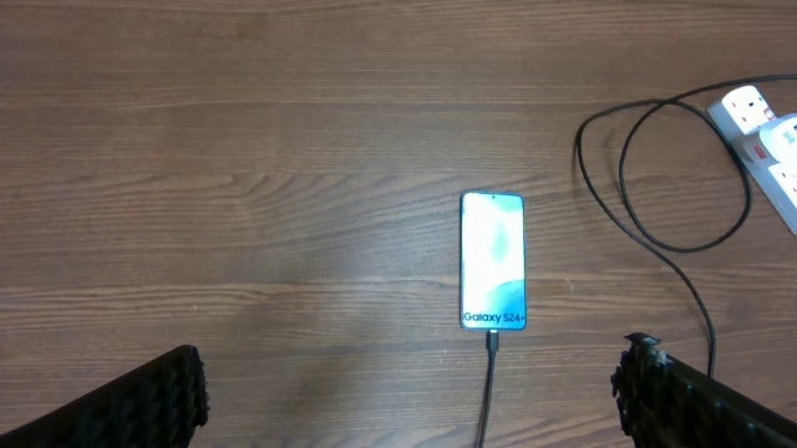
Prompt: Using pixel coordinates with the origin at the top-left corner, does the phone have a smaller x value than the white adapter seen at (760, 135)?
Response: yes

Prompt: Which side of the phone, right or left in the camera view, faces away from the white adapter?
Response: left

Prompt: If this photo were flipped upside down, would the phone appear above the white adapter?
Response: yes

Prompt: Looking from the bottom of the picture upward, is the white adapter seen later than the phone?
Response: yes

